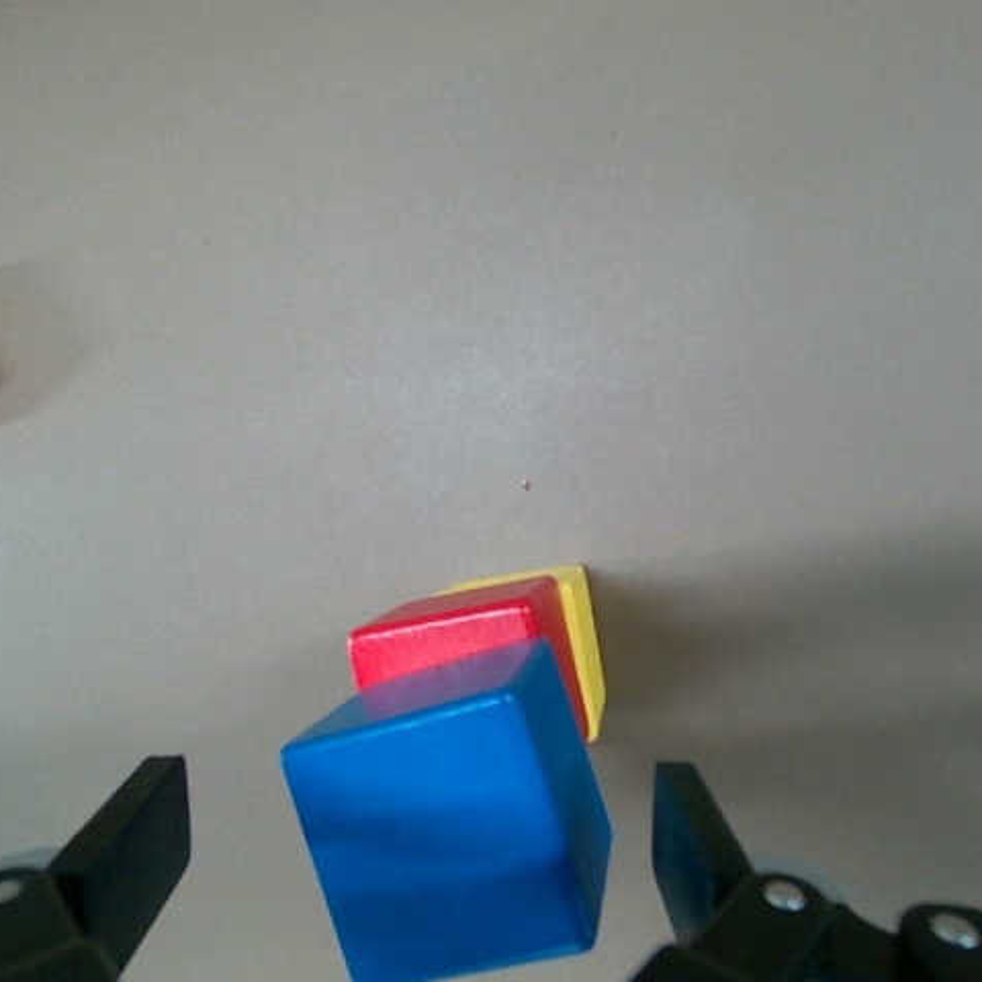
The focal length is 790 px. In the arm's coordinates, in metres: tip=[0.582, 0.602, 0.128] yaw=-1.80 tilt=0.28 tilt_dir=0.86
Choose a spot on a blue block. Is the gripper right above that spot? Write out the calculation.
Blue block: pixel (447, 837)
Where the gripper would land: (429, 782)
Error right in the picture ≈ 0.008 m
Error up in the picture ≈ -0.004 m
Picture right, in the arm's axes = (cos(yaw), sin(yaw)) = (cos(-1.80), sin(-1.80)) = (-0.227, -0.974)
Picture up, in the arm's axes = (-sin(yaw), cos(yaw)) = (0.974, -0.227)
Move = error right × picture right + error up × picture up = 0.008 × (-0.227, -0.974) + (-0.004) × (0.974, -0.227) = (-0.006, -0.007) m
Goal = tip + move = (0.582, 0.602) + (-0.006, -0.007) = (0.576, 0.595) m
Length of the move = √((-0.006)² + (-0.007)²) = 0.009 m
Lined up (within 0.02 m)? 0.009 < 0.02, so yes
